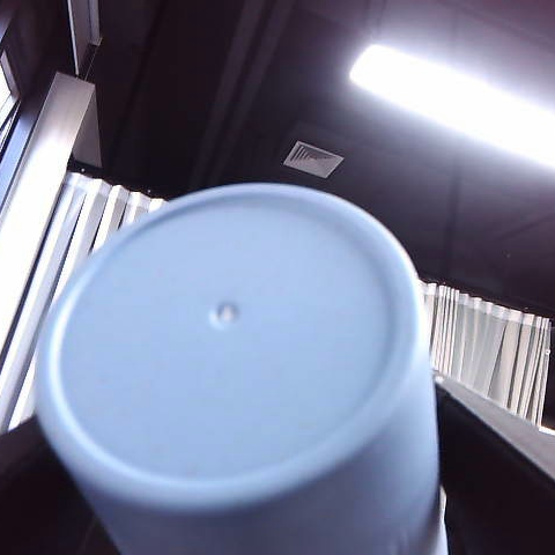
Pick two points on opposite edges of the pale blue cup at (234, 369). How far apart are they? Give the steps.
Physical size ≈ 6.2 cm
Edge pixels: (36, 369), (430, 369)
Size in pixels = 430 − 36 = 394 px
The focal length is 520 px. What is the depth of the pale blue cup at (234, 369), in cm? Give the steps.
Depth = focal length × physical size ÷ size in pixels = 520 × 6.2 ÷ 394 = 8.2 cm
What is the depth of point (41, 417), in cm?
8.0
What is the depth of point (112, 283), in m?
0.091
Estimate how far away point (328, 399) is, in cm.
7.4
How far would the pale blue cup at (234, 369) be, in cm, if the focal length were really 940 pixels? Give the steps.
Depth = focal length × physical size ÷ size in pixels = 940 × 6.2 ÷ 394 = 14.8 cm
